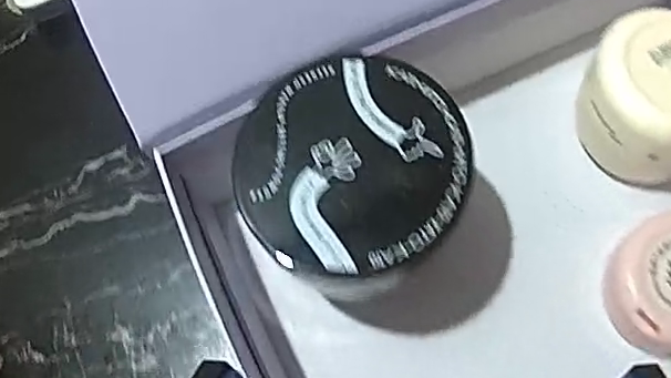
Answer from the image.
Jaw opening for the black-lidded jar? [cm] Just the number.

6.6

